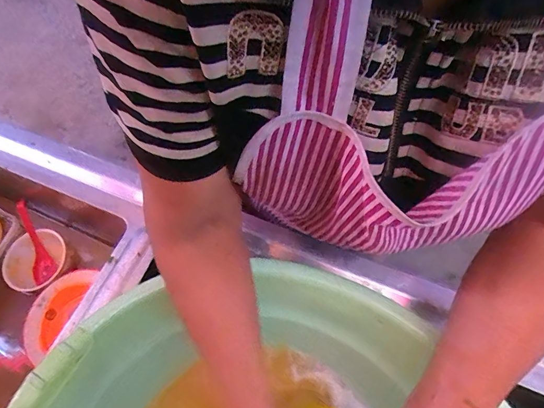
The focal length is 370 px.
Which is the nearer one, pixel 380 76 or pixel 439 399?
pixel 380 76

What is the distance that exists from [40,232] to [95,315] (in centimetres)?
35.2

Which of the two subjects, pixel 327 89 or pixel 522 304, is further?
pixel 522 304

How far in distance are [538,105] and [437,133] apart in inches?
1.86

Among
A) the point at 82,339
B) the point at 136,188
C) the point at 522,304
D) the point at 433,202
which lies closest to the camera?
the point at 433,202

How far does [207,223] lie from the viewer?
27.7 cm

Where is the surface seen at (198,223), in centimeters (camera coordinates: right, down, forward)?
(-5.6, 1.4, 27.3)

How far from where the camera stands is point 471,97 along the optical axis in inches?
7.75

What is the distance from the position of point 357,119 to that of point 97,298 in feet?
1.177

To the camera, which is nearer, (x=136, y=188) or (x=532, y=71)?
(x=532, y=71)

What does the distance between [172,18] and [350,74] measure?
0.274 feet

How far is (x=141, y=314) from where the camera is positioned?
397mm

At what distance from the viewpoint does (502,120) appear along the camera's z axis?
0.194 meters

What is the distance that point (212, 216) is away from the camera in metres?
0.274

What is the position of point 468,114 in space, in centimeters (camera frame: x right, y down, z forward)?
(10.3, -4.7, 20.1)

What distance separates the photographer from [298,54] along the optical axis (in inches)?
6.69

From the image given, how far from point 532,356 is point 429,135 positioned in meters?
0.205

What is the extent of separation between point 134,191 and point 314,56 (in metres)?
0.368

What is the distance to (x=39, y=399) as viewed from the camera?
326 mm

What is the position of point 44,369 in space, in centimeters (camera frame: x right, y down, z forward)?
(-21.9, 15.8, 33.4)

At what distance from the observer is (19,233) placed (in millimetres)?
628

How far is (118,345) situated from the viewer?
0.397 m

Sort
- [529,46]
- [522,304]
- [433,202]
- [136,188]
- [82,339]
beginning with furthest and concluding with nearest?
[136,188]
[82,339]
[522,304]
[433,202]
[529,46]
